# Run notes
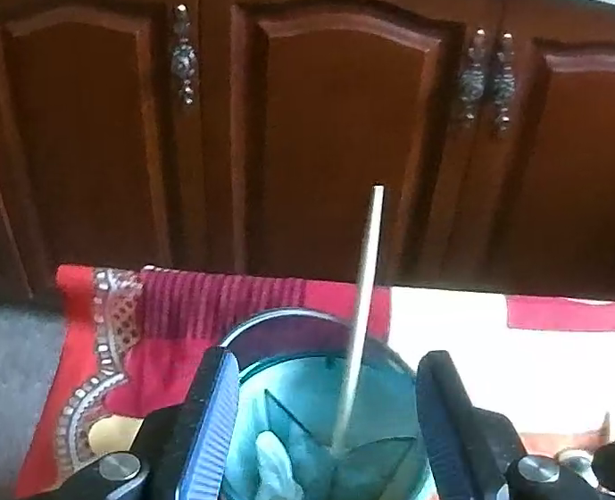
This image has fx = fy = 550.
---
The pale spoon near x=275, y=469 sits 28 centimetres from the camera.
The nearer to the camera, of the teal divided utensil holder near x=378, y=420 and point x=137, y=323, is the teal divided utensil holder near x=378, y=420.
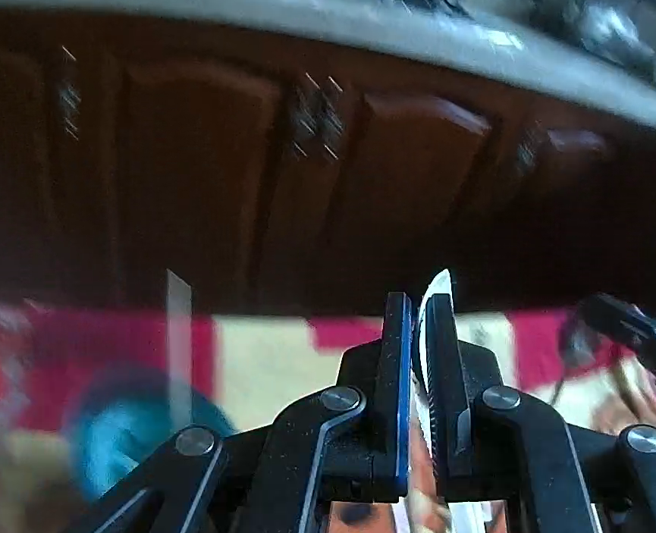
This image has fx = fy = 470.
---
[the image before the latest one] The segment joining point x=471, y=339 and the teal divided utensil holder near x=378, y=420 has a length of 16 centimetres.
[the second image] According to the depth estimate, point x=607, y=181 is 95 centimetres from the camera.
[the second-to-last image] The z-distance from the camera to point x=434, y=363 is 11 centimetres.
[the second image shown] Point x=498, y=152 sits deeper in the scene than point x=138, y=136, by 13 centimetres.
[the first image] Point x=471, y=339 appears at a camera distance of 42 centimetres.
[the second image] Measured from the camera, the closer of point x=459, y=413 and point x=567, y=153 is point x=459, y=413.
